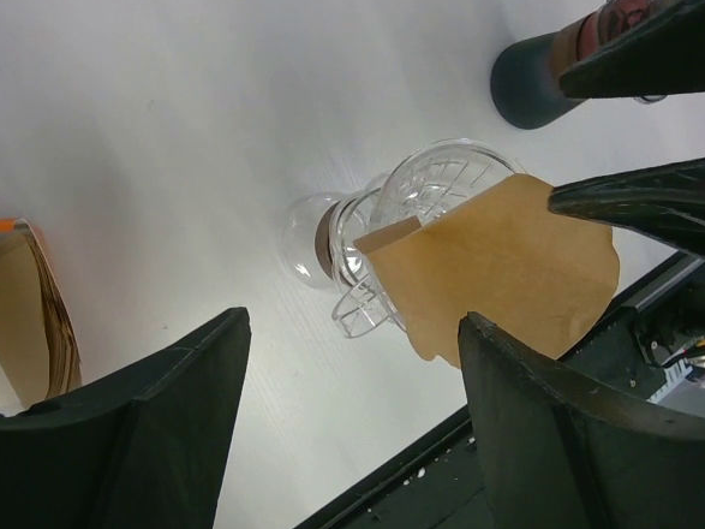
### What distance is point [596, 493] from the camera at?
Around 65 millimetres.

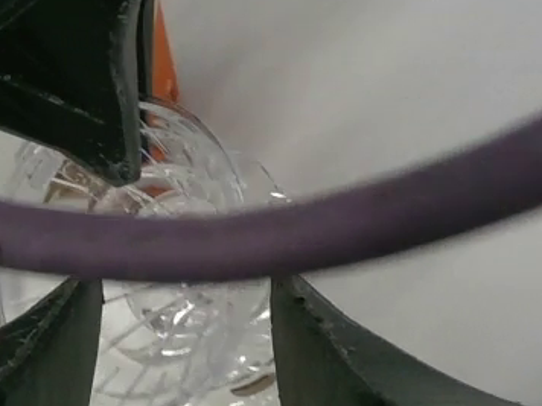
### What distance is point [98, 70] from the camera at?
Around 160 millimetres.

